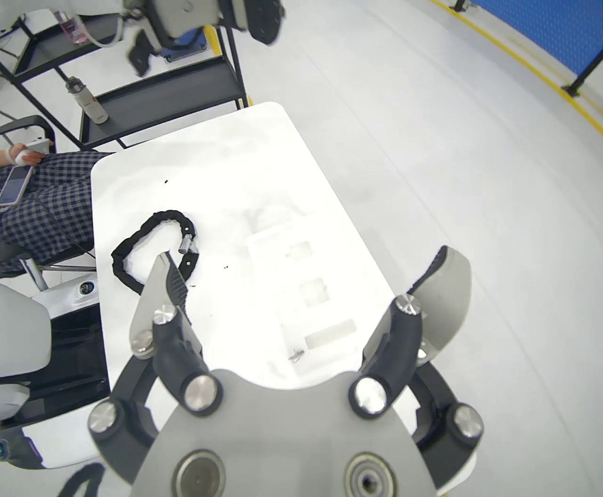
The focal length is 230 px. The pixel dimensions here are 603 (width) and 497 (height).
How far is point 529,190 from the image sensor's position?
121.2 cm

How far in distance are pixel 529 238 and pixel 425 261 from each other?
24.80 inches

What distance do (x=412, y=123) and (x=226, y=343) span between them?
1.709 metres

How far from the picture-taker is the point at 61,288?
781mm

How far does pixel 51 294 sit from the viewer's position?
0.776 metres

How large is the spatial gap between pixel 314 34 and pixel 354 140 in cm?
131.7

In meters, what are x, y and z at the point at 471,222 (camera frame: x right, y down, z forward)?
(0.985, -0.101, 1.163)

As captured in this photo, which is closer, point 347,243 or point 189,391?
point 189,391

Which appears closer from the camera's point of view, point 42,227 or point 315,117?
point 42,227

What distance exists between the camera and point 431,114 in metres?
1.473

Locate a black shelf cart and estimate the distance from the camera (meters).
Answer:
(155, 90), 1.075 meters

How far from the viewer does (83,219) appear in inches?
26.14

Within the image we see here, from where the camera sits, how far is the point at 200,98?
1018mm

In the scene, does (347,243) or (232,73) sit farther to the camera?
(232,73)

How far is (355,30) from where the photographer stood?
1912mm

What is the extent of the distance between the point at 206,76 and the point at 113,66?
62.02 inches

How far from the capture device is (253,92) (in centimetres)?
166.4

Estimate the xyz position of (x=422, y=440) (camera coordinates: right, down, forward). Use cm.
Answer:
(4.2, 6.2, 6.5)

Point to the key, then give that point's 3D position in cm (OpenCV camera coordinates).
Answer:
(296, 355), at (1.0, 20.4, 39.8)
